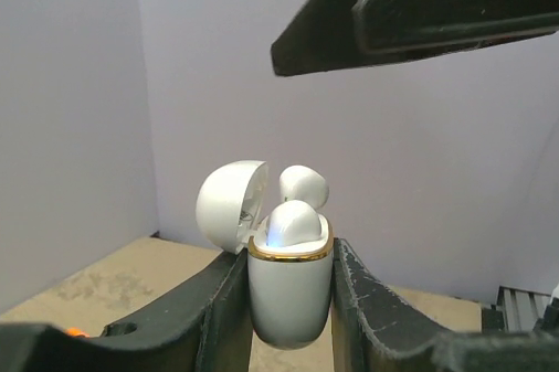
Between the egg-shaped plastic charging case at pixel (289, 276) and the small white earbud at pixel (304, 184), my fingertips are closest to the small white earbud.
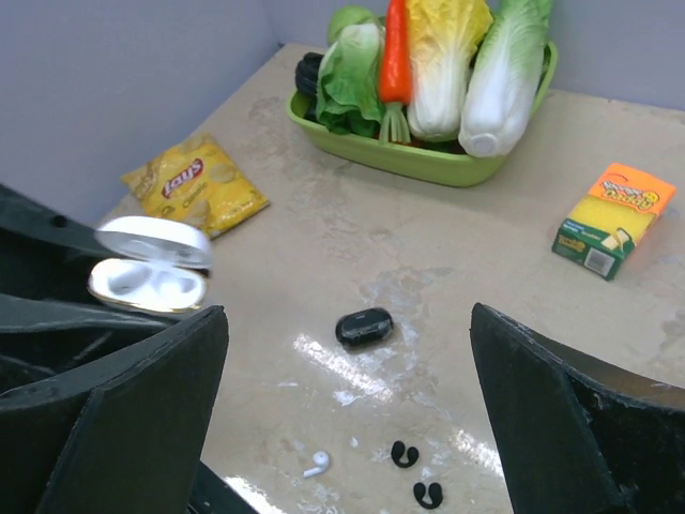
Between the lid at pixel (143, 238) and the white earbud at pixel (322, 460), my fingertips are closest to the lid.
